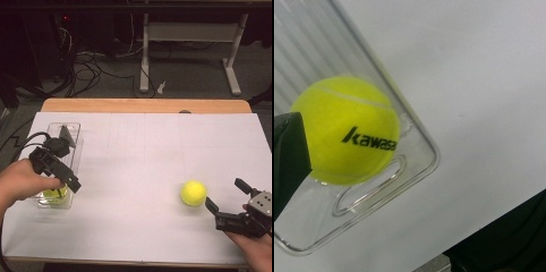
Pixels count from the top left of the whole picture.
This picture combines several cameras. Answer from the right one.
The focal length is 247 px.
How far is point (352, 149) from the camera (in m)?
0.13
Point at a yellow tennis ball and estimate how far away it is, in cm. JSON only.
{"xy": [345, 130], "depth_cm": 13.1}
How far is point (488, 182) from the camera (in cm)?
22.7
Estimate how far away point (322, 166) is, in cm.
13.5
